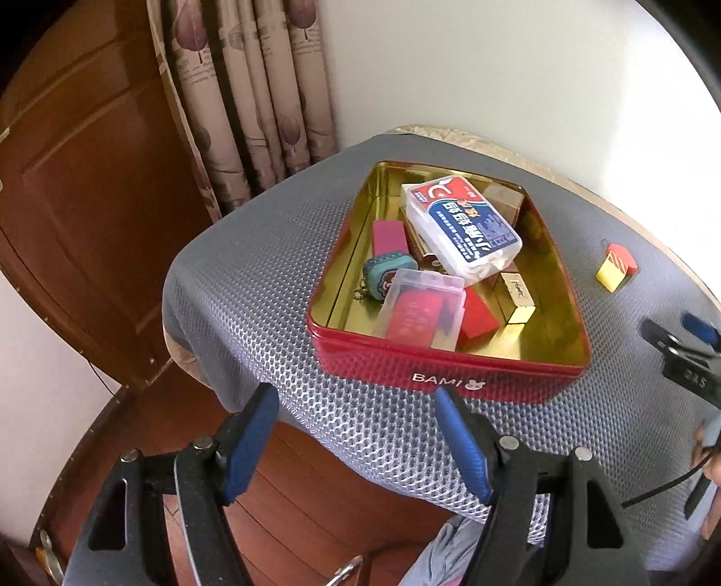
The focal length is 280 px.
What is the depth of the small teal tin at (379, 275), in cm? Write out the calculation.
Physical size: about 4.1 cm
Endpoints: (366, 287), (404, 253)
Apparent size = sqrt((404 - 366)^2 + (287 - 253)^2) = 51 px
Distance = focal length * physical size / apparent size = 280 * 4.1 / 51 = 22.5 cm
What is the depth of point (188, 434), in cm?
74.4
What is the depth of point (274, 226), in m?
0.322
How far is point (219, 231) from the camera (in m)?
0.331
